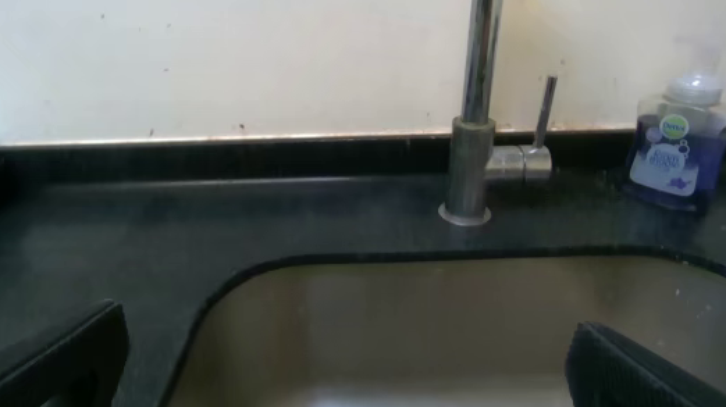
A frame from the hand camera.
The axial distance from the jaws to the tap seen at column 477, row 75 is 26 centimetres.
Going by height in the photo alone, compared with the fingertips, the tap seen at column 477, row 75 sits higher.
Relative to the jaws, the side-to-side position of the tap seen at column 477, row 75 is 8 centimetres to the right.
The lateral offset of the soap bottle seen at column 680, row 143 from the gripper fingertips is 25 centimetres to the right.
